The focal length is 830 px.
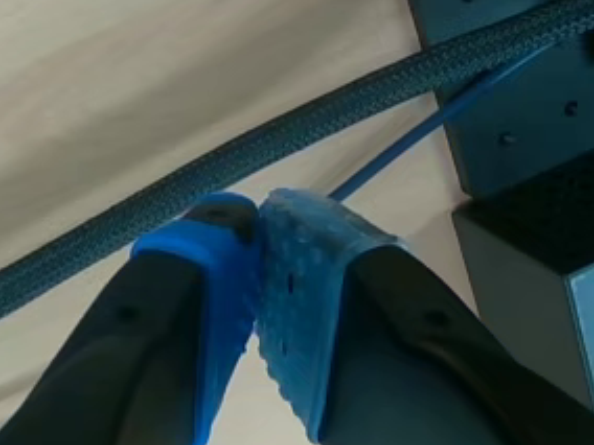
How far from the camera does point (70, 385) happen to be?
7.8 cm

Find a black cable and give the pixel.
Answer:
(160, 205)

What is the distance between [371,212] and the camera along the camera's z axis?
348 mm

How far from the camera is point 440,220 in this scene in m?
0.360

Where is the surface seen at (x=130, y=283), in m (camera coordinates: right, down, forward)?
(-0.020, 0.007, 0.099)

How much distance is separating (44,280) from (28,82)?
0.236 ft

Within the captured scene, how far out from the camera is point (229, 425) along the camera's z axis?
356 mm

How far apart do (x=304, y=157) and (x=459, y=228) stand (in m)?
0.076

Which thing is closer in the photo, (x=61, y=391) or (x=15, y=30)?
(x=61, y=391)

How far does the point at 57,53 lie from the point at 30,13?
0.017 m

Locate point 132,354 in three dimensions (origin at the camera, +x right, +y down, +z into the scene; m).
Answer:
(-0.017, 0.014, 0.084)

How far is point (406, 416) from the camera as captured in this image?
0.092 meters

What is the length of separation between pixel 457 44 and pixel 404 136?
57 mm

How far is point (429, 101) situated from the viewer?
1.116 feet

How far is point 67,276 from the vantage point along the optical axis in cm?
28.4

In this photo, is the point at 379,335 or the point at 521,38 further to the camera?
the point at 521,38

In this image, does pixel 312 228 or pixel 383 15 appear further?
pixel 383 15

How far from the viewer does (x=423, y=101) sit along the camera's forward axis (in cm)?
33.9
